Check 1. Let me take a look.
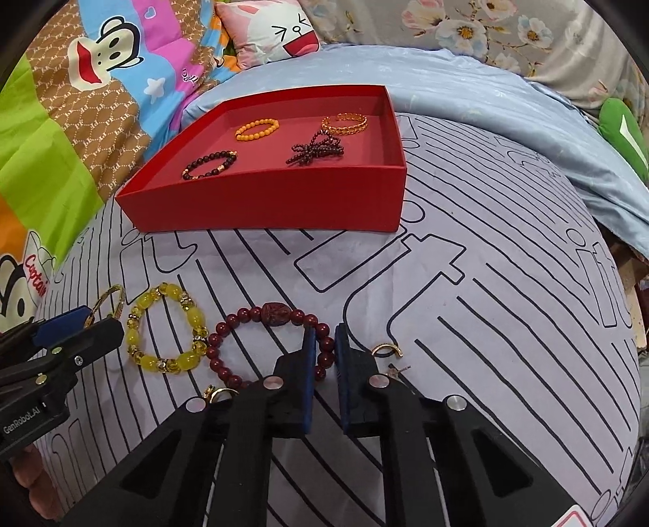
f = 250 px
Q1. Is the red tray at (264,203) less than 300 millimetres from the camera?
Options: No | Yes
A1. Yes

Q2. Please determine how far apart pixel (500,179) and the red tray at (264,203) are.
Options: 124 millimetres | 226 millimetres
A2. 226 millimetres

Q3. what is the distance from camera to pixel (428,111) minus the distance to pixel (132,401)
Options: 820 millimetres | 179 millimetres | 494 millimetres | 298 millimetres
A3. 179 millimetres

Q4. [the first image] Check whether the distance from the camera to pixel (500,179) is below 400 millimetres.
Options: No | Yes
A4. Yes

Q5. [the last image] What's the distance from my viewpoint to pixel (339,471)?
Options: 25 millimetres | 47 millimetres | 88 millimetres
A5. 88 millimetres

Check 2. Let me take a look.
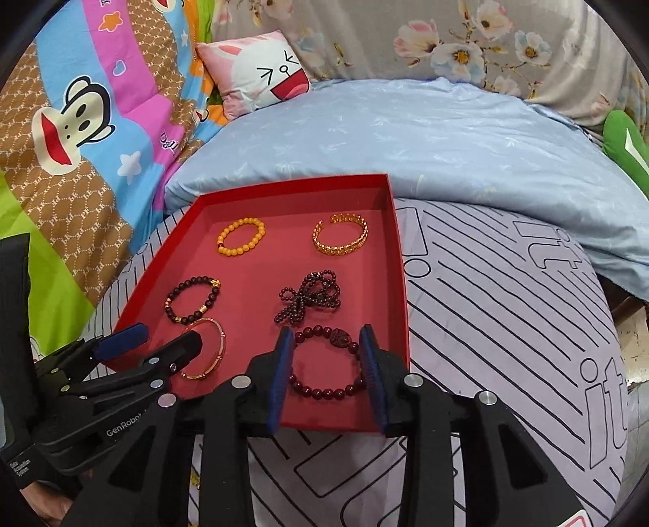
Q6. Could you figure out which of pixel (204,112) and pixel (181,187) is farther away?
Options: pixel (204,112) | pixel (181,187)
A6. pixel (204,112)

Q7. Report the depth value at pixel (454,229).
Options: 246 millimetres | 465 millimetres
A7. 246 millimetres

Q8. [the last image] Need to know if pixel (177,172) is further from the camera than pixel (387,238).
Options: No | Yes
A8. Yes

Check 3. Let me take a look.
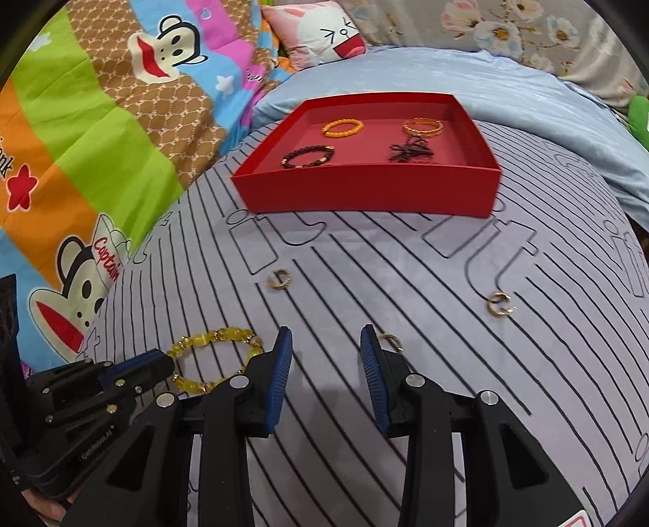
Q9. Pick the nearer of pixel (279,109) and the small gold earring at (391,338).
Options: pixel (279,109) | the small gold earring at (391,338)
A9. the small gold earring at (391,338)

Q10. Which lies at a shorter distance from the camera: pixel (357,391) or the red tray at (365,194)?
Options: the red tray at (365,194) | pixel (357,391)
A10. pixel (357,391)

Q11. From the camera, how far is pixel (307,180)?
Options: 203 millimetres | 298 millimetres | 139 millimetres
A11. 203 millimetres

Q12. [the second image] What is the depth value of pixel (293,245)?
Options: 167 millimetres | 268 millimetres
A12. 268 millimetres

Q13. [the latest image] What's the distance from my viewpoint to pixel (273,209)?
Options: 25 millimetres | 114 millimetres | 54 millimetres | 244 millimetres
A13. 244 millimetres

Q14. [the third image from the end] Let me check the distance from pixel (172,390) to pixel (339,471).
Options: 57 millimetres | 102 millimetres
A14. 102 millimetres

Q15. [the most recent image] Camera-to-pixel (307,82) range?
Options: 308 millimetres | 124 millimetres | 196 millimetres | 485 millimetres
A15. 485 millimetres

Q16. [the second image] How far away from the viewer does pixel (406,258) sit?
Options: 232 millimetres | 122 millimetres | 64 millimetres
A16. 232 millimetres

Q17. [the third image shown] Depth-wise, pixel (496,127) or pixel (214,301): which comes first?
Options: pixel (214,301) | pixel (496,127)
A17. pixel (214,301)

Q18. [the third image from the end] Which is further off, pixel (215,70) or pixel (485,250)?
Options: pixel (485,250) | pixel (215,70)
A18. pixel (215,70)

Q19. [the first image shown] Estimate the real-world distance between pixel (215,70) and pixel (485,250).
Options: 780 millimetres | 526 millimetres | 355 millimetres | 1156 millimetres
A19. 780 millimetres

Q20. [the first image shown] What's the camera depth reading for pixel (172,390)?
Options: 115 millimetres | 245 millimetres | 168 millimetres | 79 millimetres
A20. 115 millimetres

